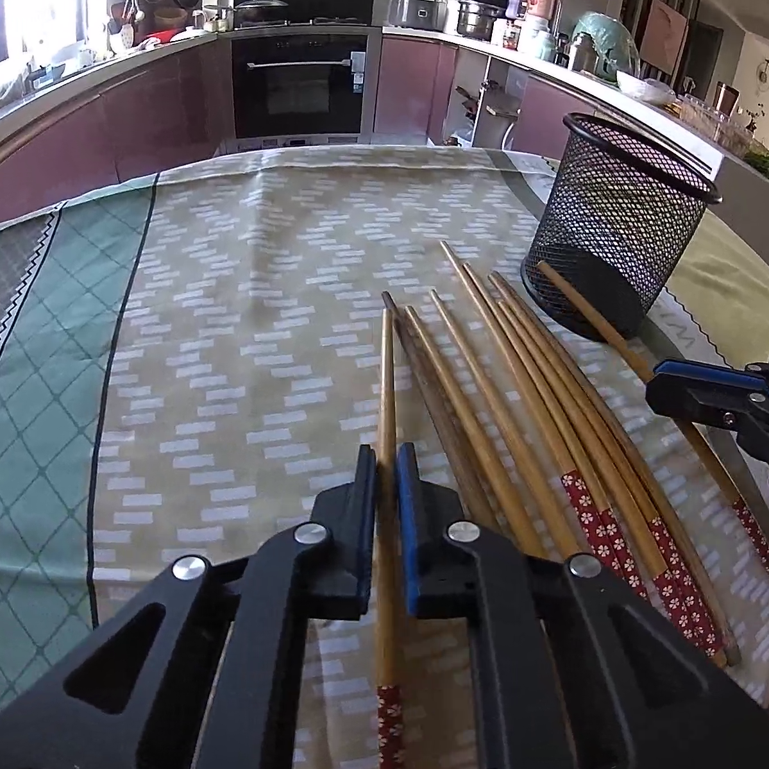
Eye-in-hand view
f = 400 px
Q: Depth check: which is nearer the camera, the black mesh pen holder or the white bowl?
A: the black mesh pen holder
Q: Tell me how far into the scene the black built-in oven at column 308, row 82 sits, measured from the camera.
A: 180.3 cm
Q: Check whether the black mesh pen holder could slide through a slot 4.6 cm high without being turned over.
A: no
